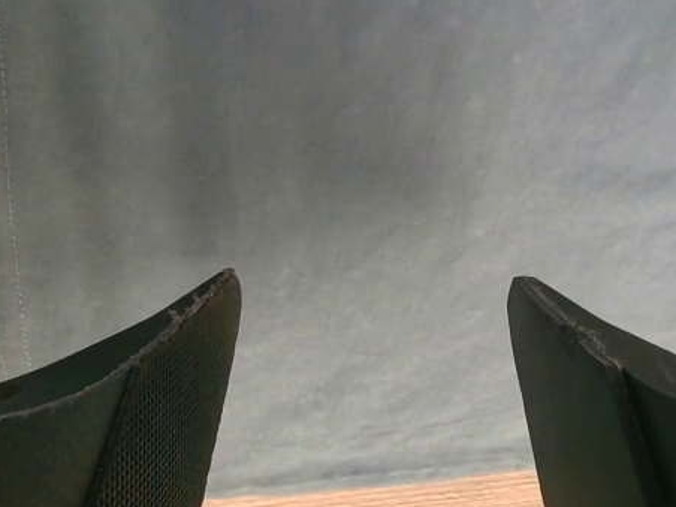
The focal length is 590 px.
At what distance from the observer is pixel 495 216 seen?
17.9 centimetres

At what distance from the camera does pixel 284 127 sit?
5.95 inches

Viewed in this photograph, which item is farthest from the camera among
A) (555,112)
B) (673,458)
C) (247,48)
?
(555,112)

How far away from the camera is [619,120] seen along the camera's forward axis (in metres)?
0.170

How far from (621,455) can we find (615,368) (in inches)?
0.47

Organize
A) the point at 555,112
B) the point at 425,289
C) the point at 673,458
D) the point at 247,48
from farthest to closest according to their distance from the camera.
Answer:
the point at 425,289 → the point at 555,112 → the point at 247,48 → the point at 673,458

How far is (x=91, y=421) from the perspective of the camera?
0.077m

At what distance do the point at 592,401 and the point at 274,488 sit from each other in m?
0.156

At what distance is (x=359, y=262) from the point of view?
0.177 metres

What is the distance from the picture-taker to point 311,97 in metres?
0.148

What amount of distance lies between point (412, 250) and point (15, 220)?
0.105 m

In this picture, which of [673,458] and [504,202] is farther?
[504,202]

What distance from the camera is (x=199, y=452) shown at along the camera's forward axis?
0.121 m

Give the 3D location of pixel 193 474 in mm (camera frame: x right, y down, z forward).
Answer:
(-27, 42, 118)

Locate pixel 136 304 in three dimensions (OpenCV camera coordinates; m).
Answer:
(-0.055, 0.014, 0.169)

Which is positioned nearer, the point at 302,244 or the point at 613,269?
the point at 302,244

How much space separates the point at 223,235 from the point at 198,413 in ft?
0.187

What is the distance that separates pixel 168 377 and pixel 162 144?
0.066 m

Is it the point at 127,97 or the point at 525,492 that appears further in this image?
the point at 525,492

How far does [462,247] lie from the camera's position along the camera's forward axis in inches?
7.17

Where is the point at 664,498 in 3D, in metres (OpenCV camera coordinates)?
(0.039, 0.029, 0.068)

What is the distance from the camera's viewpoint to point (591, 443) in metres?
0.092

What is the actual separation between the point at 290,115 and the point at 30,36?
0.059 metres
